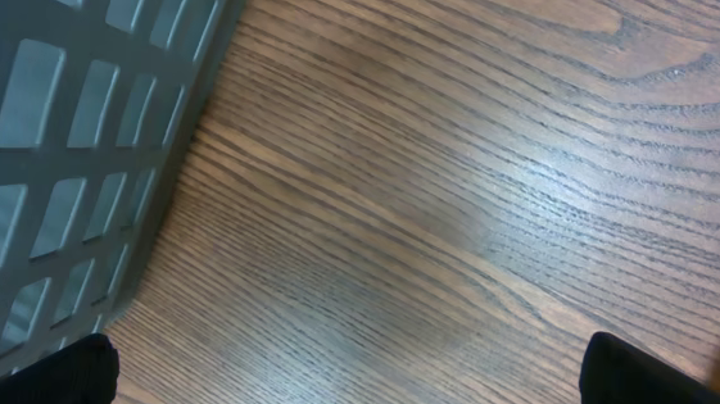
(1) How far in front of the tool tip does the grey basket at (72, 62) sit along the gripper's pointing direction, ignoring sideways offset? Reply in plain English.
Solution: Looking down the gripper's axis, the fingertips are behind the grey basket at (72, 62) by 58 mm.
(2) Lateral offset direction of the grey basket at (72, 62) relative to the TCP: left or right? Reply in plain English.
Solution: Relative to the end effector, the grey basket at (72, 62) falls on the left.
